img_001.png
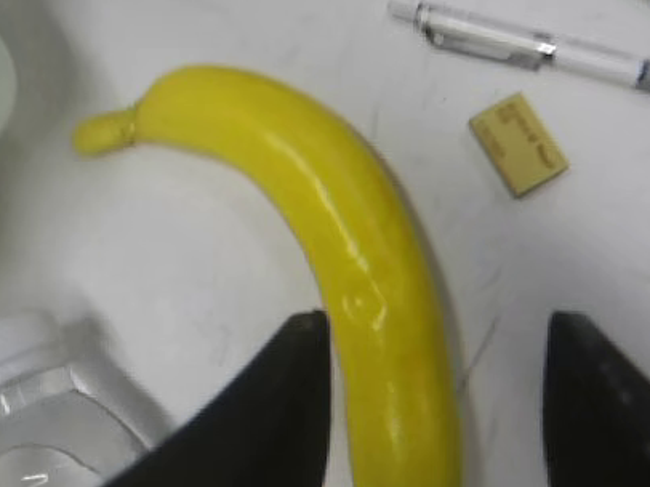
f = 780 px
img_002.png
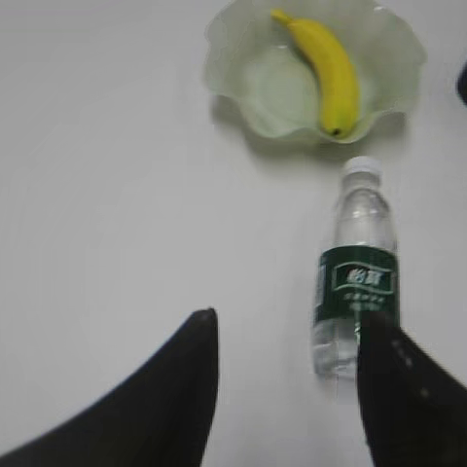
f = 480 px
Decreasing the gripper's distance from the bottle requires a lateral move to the right.
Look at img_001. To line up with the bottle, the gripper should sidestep left.
